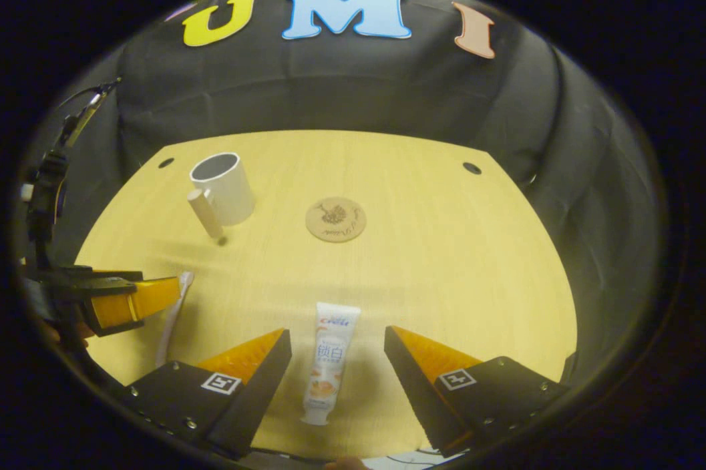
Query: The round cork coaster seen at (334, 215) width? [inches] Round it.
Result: 3 inches
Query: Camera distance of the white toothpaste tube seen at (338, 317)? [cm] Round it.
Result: 20 centimetres
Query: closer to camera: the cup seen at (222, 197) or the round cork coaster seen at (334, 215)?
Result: the cup
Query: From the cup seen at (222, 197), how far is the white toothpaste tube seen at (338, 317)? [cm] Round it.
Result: 22 centimetres
